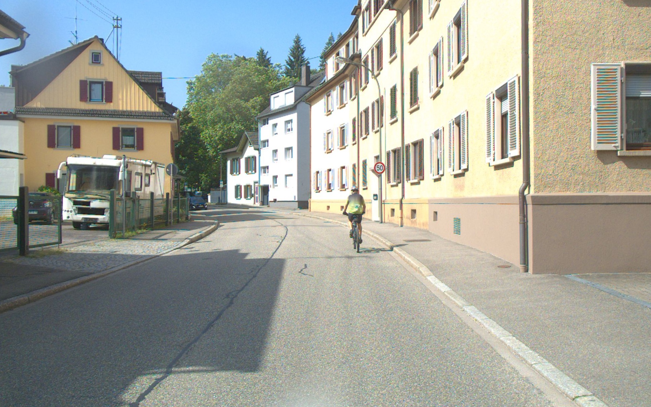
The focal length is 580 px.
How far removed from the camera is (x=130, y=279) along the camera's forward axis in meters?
12.0

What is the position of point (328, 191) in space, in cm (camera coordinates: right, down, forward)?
(24, -87, 4468)

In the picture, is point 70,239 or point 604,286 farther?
point 70,239

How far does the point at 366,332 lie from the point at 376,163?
74.0ft

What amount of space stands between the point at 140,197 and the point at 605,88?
1865 centimetres

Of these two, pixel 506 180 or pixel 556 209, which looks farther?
pixel 506 180

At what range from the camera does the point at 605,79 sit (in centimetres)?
1049

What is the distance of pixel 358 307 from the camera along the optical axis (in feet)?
27.0

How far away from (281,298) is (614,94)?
23.0ft

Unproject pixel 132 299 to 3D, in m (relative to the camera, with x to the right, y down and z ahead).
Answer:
(-3.10, 1.47, 9.32)

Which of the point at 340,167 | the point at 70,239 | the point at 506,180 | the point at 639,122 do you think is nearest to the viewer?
the point at 639,122

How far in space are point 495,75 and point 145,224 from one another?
663 inches

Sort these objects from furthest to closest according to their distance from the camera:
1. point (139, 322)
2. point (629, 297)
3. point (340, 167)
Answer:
point (340, 167) → point (629, 297) → point (139, 322)

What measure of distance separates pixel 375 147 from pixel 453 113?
1397 centimetres

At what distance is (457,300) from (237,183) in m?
67.1

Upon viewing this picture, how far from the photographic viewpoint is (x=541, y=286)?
31.1 feet

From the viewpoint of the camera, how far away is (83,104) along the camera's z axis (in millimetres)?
34590

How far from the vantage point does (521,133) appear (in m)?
11.3

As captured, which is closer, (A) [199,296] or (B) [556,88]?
(A) [199,296]

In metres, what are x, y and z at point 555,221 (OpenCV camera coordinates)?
(4.08, 0.30, 10.21)

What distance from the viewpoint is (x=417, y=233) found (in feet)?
71.5

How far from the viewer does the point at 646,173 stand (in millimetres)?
10583

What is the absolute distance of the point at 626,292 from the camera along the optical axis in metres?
8.74
